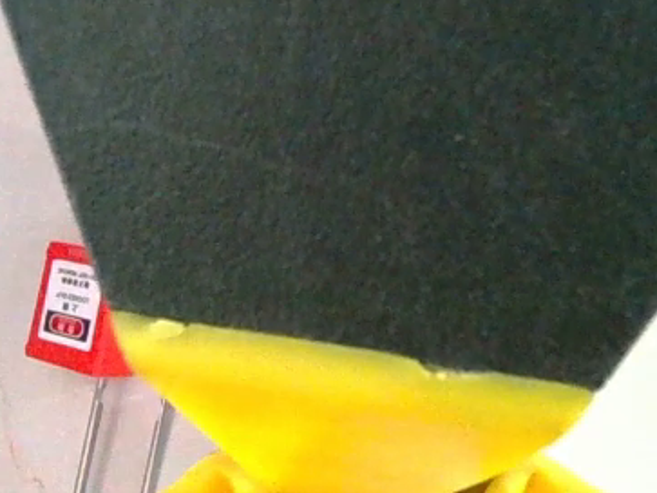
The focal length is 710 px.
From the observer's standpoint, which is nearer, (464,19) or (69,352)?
(464,19)

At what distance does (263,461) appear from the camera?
0.222 ft

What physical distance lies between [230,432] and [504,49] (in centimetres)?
4.0

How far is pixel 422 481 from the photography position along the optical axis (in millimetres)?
66

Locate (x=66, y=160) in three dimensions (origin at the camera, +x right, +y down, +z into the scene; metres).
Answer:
(-0.017, -0.006, 0.048)

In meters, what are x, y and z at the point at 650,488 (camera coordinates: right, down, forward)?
(0.088, 0.066, 0.189)

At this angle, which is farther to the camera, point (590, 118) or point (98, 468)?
point (98, 468)

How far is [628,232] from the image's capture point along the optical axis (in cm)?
4.4

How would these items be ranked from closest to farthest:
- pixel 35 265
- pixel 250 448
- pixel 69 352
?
pixel 250 448, pixel 69 352, pixel 35 265

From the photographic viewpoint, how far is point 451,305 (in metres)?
0.048

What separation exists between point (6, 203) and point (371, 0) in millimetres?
322

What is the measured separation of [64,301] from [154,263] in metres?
0.237

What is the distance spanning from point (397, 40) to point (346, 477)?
1.71 inches

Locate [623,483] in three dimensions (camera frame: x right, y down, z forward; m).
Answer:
(0.082, 0.065, 0.193)

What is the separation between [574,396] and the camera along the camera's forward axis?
51mm

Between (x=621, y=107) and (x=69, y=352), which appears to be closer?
(x=621, y=107)

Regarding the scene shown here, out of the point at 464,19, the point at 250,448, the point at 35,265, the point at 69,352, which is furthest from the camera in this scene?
the point at 35,265

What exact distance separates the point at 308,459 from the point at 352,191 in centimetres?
3.0

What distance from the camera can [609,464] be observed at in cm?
19.5

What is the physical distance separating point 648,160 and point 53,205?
0.997 ft

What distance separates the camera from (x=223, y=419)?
60 mm

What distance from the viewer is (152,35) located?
0.139 feet

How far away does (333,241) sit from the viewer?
47mm
